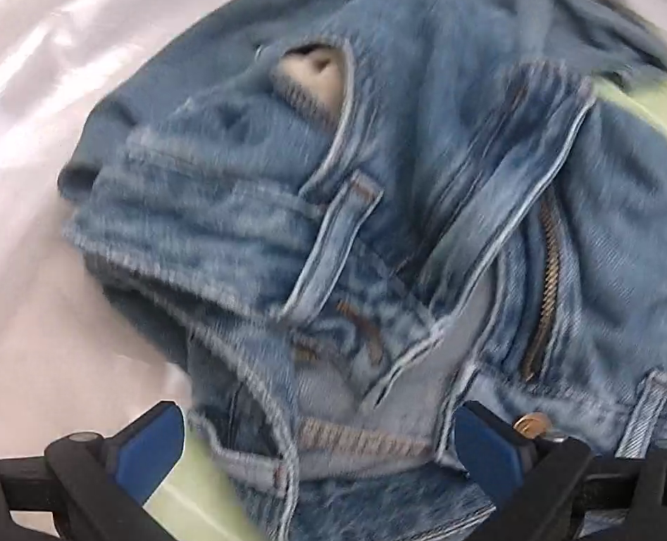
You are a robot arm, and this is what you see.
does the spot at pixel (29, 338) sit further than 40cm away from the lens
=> no
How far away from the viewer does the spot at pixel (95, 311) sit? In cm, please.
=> The depth is 21.9cm.
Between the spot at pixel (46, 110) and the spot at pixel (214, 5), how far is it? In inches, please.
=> About 4.9in, straight-line.
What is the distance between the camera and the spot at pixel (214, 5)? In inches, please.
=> It's roughly 11.6in from the lens.
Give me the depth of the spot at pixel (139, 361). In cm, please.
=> Approximately 21.3cm.
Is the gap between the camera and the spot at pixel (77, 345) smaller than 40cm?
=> yes
